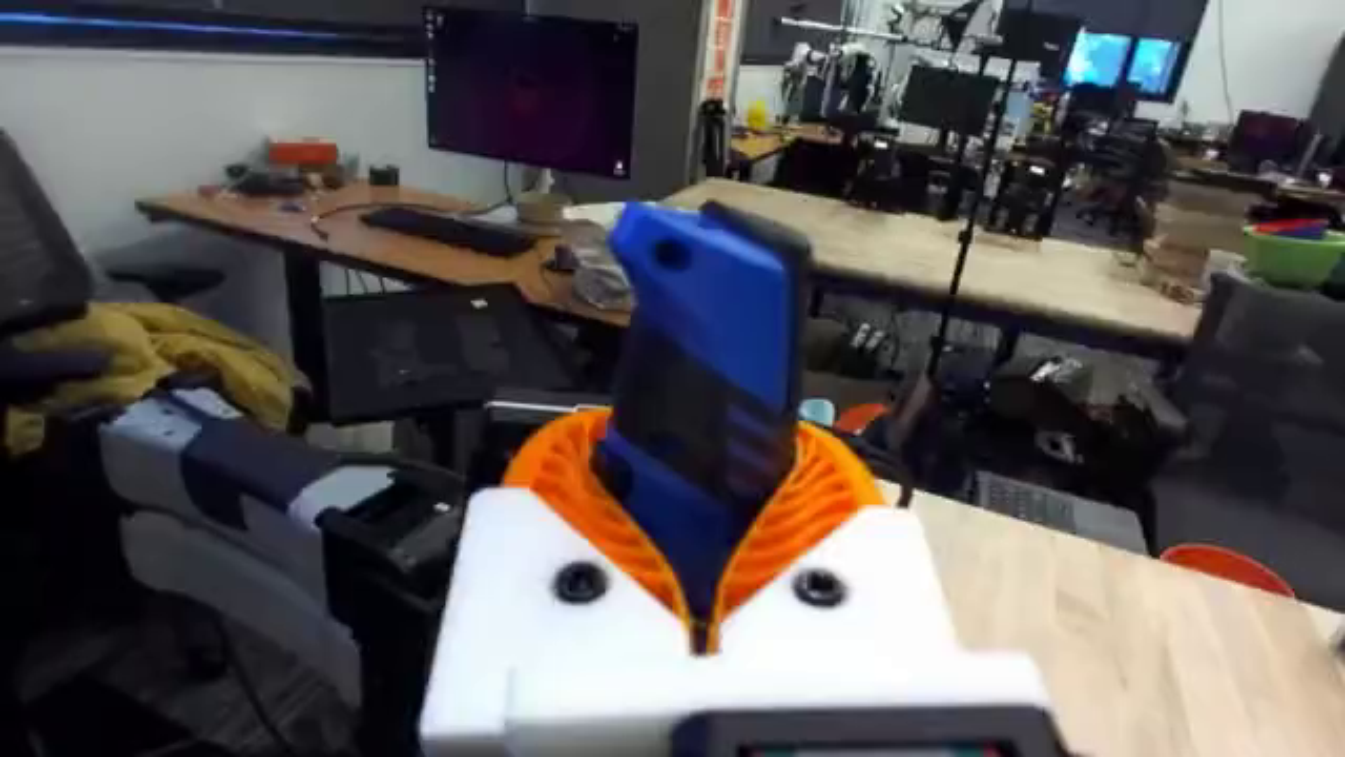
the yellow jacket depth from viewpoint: 53.7 inches.
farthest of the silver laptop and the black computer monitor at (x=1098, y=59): The black computer monitor.
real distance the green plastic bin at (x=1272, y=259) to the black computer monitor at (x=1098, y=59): 176.5 inches.
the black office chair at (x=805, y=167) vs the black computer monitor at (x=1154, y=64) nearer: The black office chair.
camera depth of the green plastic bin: 68.6 inches.
